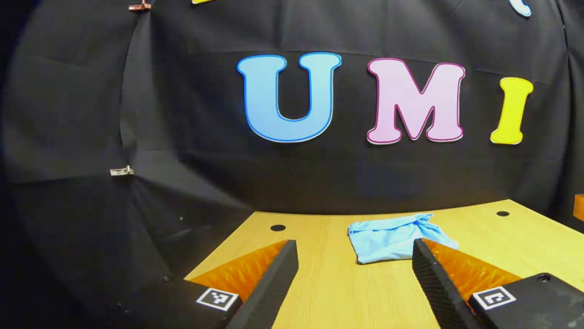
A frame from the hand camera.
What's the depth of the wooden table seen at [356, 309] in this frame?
roughly 387 millimeters
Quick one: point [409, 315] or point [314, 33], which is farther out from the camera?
point [314, 33]
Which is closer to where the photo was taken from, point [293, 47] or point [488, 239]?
point [488, 239]
